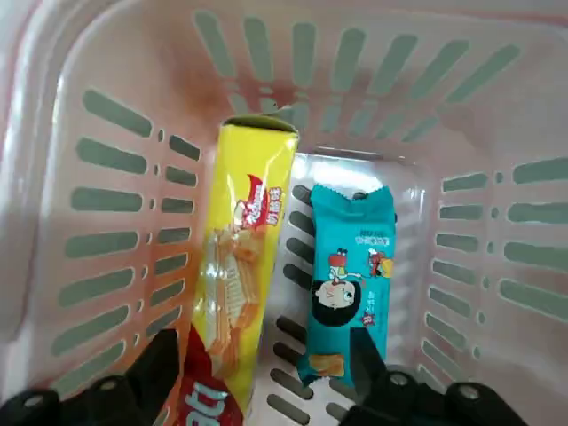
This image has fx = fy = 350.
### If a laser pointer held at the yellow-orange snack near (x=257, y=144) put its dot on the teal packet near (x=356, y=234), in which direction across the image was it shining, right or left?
Right.

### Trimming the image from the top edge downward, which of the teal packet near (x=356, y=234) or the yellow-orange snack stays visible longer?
The teal packet.

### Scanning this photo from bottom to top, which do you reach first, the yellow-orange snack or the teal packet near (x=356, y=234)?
The teal packet.

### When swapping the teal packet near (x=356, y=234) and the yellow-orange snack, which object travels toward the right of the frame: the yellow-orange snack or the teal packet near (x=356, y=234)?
The yellow-orange snack.

